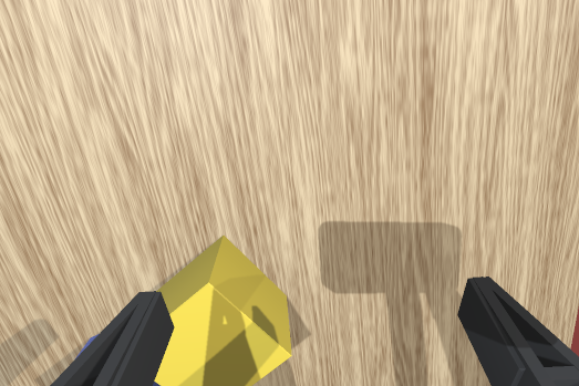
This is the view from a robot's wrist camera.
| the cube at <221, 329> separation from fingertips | 3 inches |
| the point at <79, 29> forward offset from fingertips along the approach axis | 4 inches |
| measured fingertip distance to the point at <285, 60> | 5 inches |
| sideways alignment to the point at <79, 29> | left by 4 inches |
